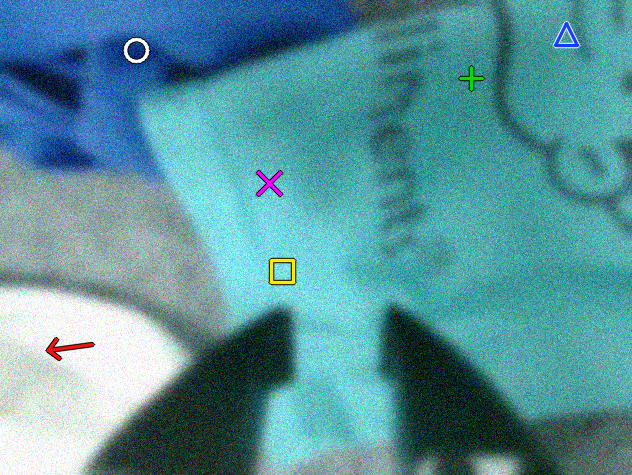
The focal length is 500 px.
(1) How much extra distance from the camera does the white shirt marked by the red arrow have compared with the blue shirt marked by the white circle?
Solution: Around 5.1 centimeters deeper.
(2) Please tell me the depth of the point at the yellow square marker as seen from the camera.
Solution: Around 16.9 centimeters.
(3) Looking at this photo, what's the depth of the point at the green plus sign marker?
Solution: Looks like 15.7 centimeters.
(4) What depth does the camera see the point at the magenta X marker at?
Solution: It's roughly 15.7 centimeters from the lens.
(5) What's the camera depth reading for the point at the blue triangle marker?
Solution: Close to 15.6 centimeters.
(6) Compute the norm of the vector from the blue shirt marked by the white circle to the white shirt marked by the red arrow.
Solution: Roughly 11.7 centimeters in a straight line.
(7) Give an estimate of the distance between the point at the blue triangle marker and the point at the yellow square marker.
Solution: 11.7 centimeters or so.
